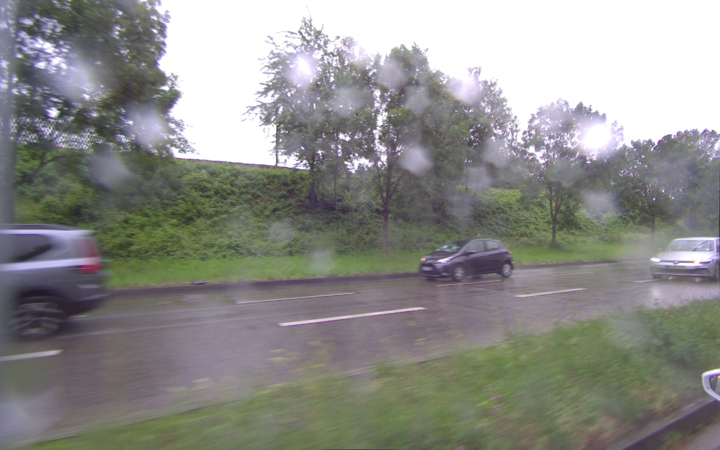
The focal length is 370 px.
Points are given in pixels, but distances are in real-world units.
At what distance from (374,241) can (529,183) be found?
12.1 m

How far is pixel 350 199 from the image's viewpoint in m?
26.7

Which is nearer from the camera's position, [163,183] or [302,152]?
[163,183]

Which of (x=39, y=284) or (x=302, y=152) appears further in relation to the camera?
(x=302, y=152)

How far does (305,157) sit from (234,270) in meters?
12.5

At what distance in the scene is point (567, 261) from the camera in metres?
20.7

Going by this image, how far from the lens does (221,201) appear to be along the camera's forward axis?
889 inches

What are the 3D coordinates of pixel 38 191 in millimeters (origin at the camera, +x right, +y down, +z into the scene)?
(-16256, -1756, 18523)

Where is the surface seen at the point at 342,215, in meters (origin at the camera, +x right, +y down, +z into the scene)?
(-1.34, -0.80, 24.98)

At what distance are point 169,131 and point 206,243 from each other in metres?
6.81

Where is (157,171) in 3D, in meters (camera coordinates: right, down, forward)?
(-7.47, -1.96, 13.42)

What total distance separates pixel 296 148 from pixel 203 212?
27.5 ft

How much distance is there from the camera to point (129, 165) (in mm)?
13146

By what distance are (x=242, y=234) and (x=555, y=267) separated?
57.0ft

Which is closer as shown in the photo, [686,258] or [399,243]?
[686,258]

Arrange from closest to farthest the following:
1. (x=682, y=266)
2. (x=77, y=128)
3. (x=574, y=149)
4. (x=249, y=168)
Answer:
(x=77, y=128)
(x=682, y=266)
(x=574, y=149)
(x=249, y=168)

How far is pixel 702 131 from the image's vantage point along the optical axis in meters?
51.5

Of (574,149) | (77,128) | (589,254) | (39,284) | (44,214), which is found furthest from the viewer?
(574,149)

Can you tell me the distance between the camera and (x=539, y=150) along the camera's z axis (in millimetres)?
27318

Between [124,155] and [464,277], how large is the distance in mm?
13317

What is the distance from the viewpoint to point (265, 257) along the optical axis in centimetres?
1642

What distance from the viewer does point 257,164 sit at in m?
29.0

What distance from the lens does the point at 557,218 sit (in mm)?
29472
